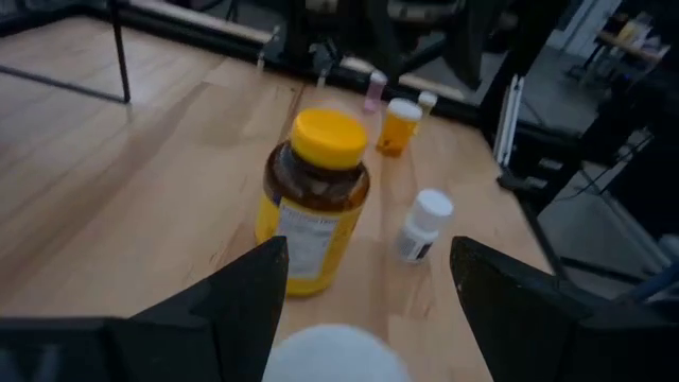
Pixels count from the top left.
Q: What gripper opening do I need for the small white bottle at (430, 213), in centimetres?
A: Edge to edge, the small white bottle at (430, 213) spans 3.3 centimetres.
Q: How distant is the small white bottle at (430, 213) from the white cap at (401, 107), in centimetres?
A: The white cap at (401, 107) and the small white bottle at (430, 213) are 20.5 centimetres apart.
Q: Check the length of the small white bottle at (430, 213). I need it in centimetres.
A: The maximum extent of the small white bottle at (430, 213) is roughly 7.3 centimetres.
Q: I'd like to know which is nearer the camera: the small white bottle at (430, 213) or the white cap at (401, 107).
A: The small white bottle at (430, 213) and the white cap at (401, 107) differ in depth, and the closer of them is the small white bottle.
